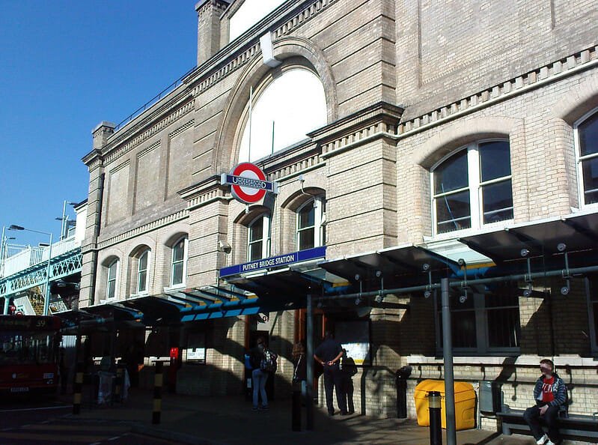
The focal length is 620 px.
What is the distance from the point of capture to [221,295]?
1727cm

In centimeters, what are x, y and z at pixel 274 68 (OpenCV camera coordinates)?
(-76, -470, 1905)

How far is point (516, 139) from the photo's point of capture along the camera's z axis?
11945 mm

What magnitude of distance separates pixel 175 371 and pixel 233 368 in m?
3.03

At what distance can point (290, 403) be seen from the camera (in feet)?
53.8

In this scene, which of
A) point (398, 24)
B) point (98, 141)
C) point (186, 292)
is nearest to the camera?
point (398, 24)

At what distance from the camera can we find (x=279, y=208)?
17906 millimetres

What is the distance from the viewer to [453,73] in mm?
13523

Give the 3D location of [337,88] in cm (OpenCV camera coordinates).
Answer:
(100, -343, 1598)

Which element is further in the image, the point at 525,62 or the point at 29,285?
the point at 29,285

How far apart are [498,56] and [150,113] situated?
54.8 feet

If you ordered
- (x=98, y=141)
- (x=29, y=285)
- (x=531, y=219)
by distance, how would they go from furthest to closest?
(x=29, y=285) > (x=98, y=141) > (x=531, y=219)

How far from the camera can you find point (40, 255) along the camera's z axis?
40312mm

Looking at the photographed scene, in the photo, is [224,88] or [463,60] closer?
[463,60]

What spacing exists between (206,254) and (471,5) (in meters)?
10.9

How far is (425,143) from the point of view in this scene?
1379cm

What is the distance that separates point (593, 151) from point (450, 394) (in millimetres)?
5545

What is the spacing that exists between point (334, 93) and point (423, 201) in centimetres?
407

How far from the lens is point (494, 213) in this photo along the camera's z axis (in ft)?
41.4

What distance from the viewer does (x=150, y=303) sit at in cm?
1941

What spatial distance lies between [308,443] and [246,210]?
31.5ft

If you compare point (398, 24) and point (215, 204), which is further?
point (215, 204)

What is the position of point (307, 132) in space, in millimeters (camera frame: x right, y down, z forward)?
(232, -2539, 17531)
